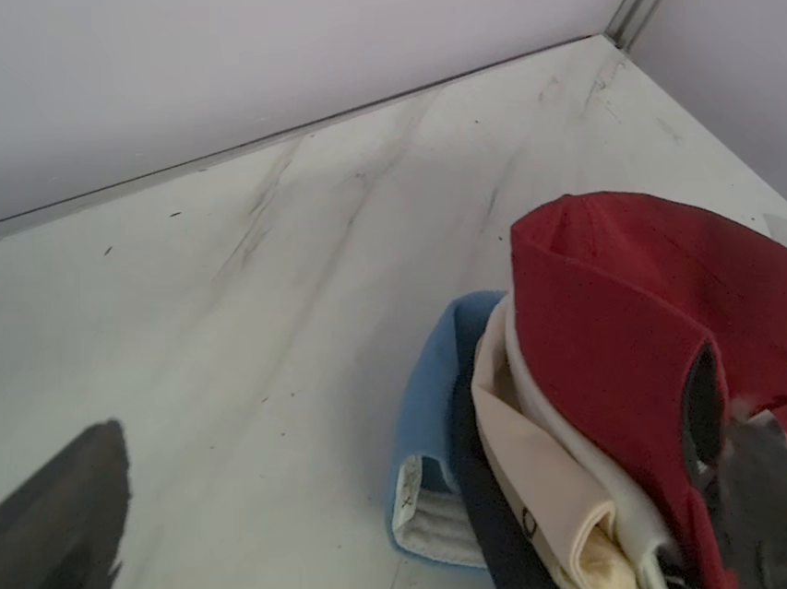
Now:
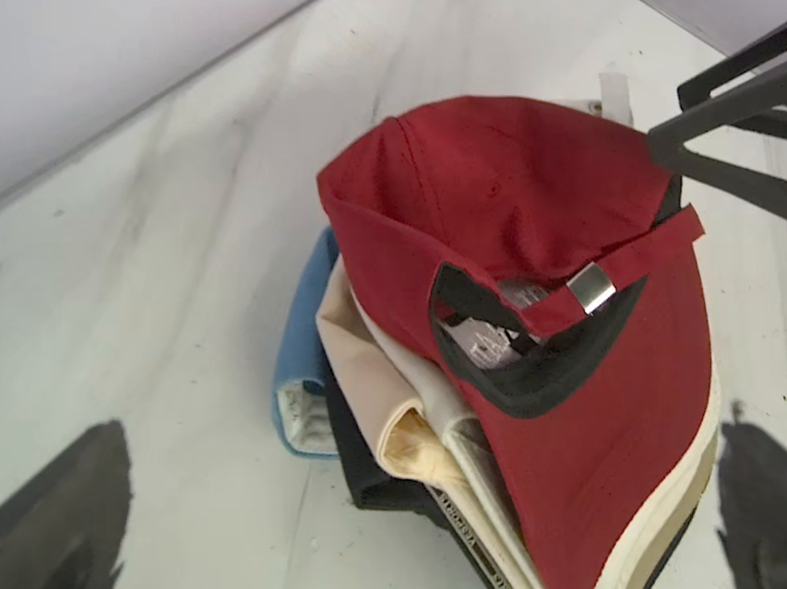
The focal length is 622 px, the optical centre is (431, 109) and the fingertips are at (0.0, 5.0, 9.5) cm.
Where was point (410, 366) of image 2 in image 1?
[598, 463]
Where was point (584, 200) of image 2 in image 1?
[760, 338]
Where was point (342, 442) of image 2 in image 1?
[488, 540]
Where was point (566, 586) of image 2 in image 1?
out of view
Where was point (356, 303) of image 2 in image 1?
[522, 379]
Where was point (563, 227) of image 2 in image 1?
[732, 363]
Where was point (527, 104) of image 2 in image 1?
[710, 217]
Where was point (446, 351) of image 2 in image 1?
[682, 448]
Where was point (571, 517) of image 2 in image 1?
out of view
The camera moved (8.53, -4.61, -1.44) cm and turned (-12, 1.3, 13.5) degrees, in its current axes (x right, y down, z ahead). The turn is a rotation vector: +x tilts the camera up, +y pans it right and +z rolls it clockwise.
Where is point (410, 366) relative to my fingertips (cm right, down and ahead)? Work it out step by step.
In image 1: (598, 463)
Lens distortion: small
Corrected for the turn = (598, 463) rotated by (12, -1.3, -13.5) degrees = (627, 265)
Parallax in x = 627 - 410 = 217 px
Pixels from centre = 627 - 431 = 196 px
Depth = (focal length · move right - pixels from centre · move ahead) / parallax = (622 · 8.53 - 196 · (-1.44)) / 217 = (5305.66 - (-282.24)) / 217 = 5587.9 / 217 = 25.8 cm
Right of the camera ≈ -0.9 cm
Down from the camera ≈ 10.0 cm
From the fingertips = (right, down, depth) - fingertips = (-0.9, 10.0, 25.8) - (0.0, 5.0, 9.5) = (-0.9, 5.0, 16.3) cm
Is that point where the fingertips would close? no
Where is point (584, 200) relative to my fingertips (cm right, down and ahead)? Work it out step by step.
In image 1: (760, 338)
Lens distortion: small
Corrected for the turn = (760, 338) rotated by (12, -1.3, -13.5) degrees = (757, 123)
Parallax in x = 757 - 584 = 173 px
Pixels from centre = 757 - 431 = 326 px
Depth = (focal length · move right - pixels from centre · move ahead) / parallax = (622 · 8.53 - 326 · (-1.44)) / 173 = (5305.66 - (-469.44)) / 173 = 5775.1 / 173 = 33.4 cm
Right of the camera ≈ 8.2 cm
Down from the camera ≈ 4.6 cm
From the fingertips = (right, down, depth) - fingertips = (8.2, 4.6, 33.4) - (0.0, 5.0, 9.5) = (8.2, -0.4, 23.9) cm
Is that point where the fingertips would close? no
